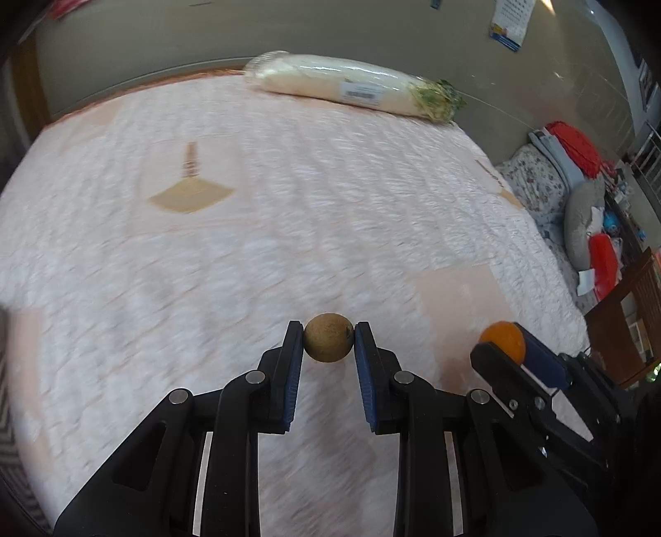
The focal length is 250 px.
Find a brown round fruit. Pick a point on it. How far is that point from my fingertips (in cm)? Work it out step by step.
Where the fingertips would meet: pixel (326, 336), depth ≈ 13.1 cm
Brown round fruit: pixel (329, 332), depth ≈ 11.2 cm
Ahead = object depth − fingertip depth = 11.2 − 13.1 = -1.9 cm
Right of the fingertips ≈ 0.1 cm
Down from the fingertips ≈ -0.7 cm
Distance = √(ahead² + right² + down²) = √((-1.9)² + 0.1² + (-0.7)²) = 2.0 cm
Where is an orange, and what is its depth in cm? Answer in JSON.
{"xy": [506, 334], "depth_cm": 11.0}
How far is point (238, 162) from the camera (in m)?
0.21
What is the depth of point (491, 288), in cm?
19.3
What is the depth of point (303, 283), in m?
0.16
